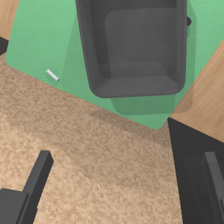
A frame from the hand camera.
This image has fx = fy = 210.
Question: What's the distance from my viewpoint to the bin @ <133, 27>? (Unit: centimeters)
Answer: approx. 38.9 centimeters

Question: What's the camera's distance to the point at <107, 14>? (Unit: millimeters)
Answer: approx. 381 millimeters

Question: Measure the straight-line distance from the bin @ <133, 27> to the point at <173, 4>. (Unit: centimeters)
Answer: approx. 8.9 centimeters

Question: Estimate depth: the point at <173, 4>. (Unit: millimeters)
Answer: approx. 353 millimeters

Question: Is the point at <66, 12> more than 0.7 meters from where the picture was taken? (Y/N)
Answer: N

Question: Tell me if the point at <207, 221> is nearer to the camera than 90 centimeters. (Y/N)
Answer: N

